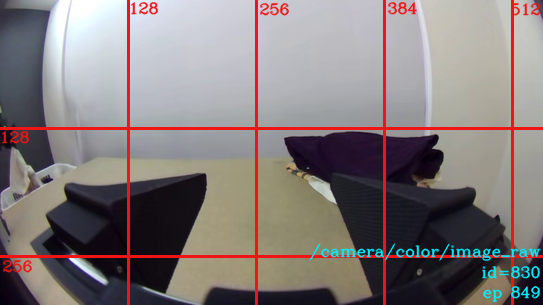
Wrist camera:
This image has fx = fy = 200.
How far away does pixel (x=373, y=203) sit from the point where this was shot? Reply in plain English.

In this image, the depth of pixel (x=373, y=203) is roughly 6.4 cm.

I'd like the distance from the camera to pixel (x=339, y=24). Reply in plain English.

From where the picture was taken, pixel (x=339, y=24) is about 55.9 cm away.

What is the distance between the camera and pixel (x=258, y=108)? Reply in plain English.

Pixel (x=258, y=108) lies at roughly 64.4 cm from the camera.

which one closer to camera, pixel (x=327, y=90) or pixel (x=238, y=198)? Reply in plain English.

In the comparison between pixel (x=327, y=90) and pixel (x=238, y=198), the closer to the camera is pixel (x=238, y=198).

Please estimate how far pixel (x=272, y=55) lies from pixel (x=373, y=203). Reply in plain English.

As the crow flies, pixel (x=272, y=55) to pixel (x=373, y=203) is 60.3 cm.

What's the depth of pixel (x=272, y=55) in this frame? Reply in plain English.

The camera depth at pixel (x=272, y=55) is 60.1 cm.

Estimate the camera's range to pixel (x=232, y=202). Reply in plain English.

The camera is separated from pixel (x=232, y=202) by 34.9 cm.

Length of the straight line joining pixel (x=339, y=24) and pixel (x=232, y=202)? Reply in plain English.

Measured point to point, pixel (x=339, y=24) and pixel (x=232, y=202) are 61.6 cm apart.

